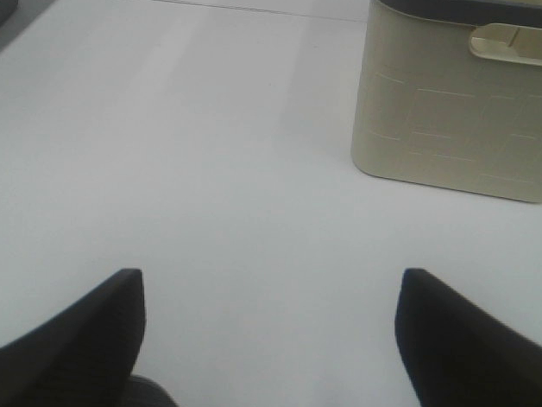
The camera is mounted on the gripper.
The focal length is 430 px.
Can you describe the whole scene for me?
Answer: A smooth white surface fills most of the view, with a beige container that has a dark rim standing at the upper right. Dark gripper fingers reach in from the bottom left and bottom right. The middle of the surface is empty.
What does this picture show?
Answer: It shows a mostly bare white surface with part of a beige container on it, seen from between a gripper's dark fingers.
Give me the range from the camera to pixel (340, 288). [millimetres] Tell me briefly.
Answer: Approximately 387 millimetres.
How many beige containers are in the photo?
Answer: There is one beige container.
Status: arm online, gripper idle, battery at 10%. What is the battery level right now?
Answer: The battery is at 10%.
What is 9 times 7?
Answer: 9 times 7 is 63.
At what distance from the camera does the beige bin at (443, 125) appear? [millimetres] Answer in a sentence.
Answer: I'd say 383 millimetres.
